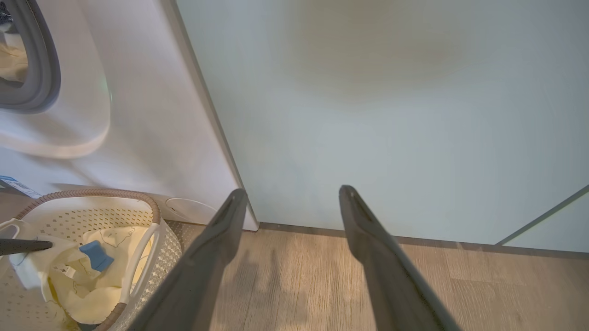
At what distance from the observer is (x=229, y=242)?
3.09 inches

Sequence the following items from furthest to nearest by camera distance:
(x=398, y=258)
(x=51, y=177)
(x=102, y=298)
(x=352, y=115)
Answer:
1. (x=51, y=177)
2. (x=102, y=298)
3. (x=352, y=115)
4. (x=398, y=258)

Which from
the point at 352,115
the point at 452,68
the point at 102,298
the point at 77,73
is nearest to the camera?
the point at 452,68

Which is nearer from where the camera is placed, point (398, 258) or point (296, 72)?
point (398, 258)

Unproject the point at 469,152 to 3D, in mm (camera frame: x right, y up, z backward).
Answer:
(172, 13, -216)

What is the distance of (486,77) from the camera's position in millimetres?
159

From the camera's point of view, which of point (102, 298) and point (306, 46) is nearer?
point (306, 46)

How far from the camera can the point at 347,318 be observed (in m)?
0.377

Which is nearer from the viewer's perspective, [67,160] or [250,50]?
[250,50]

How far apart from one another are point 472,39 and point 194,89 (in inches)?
8.44

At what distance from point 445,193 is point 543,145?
0.104m

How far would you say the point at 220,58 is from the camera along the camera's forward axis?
174mm

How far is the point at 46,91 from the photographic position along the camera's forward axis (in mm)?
250

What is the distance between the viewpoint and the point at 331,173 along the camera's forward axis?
0.270m

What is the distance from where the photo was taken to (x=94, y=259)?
35.0 cm

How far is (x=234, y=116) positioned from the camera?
218 mm

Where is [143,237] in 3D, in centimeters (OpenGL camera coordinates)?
(-21.5, -10.4, -31.7)

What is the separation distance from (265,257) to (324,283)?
0.124 meters

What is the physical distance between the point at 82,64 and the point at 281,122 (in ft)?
0.679

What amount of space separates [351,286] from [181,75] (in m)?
0.423

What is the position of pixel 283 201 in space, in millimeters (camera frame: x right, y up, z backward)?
(-16, -54, -337)

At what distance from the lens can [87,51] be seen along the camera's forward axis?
0.200 metres

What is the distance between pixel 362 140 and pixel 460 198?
0.166m
